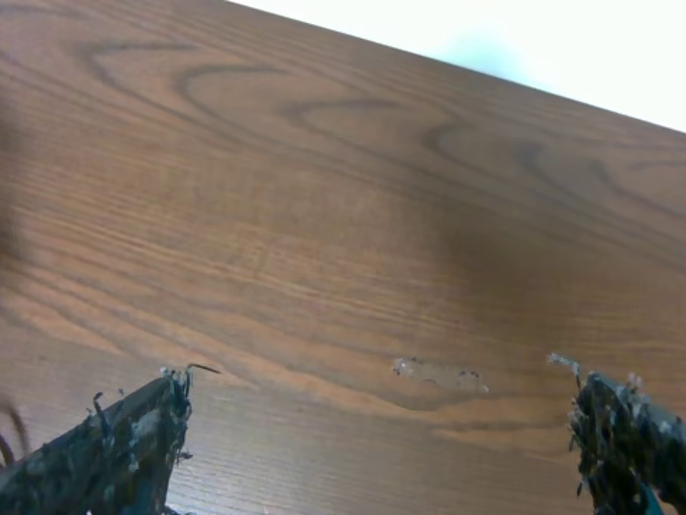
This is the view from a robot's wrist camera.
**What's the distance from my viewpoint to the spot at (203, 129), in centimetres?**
42.9 centimetres.

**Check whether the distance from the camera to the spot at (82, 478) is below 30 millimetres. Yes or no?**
No.

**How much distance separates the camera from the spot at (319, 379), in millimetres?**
370 millimetres.

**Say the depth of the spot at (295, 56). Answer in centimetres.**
45.9 centimetres.

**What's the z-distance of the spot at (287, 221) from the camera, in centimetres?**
40.8 centimetres.

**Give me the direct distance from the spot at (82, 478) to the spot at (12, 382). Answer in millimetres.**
362 millimetres.

